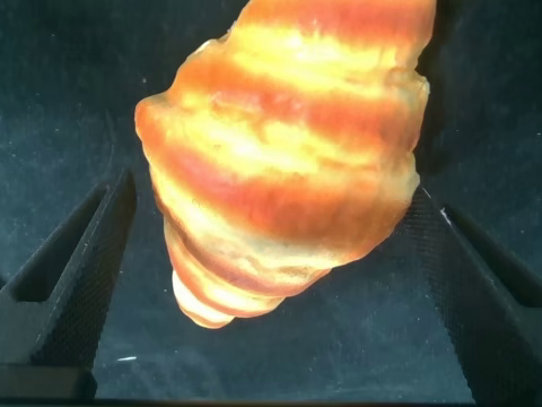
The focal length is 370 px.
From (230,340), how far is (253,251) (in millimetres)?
118

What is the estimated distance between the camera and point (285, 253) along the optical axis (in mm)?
94

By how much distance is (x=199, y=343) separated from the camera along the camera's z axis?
198 millimetres

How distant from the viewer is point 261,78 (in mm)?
82

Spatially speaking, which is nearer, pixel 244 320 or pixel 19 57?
pixel 19 57

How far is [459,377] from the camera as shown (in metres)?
0.20

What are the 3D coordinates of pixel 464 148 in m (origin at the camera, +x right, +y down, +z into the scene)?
(0.063, -0.018, 0.125)

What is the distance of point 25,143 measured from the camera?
0.13 metres

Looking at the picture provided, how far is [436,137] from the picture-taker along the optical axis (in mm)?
124

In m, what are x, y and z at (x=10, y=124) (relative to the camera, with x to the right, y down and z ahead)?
(-0.097, -0.029, 0.129)

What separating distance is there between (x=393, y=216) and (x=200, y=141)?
55 millimetres

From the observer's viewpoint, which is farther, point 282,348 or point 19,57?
point 282,348

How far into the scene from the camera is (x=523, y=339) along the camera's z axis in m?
0.07

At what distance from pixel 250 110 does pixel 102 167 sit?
0.08 meters

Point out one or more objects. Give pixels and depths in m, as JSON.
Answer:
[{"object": "croissant", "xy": [289, 147], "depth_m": 0.084}]

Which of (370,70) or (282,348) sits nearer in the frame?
(370,70)

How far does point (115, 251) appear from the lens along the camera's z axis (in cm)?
10.6

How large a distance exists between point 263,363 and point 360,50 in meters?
0.17
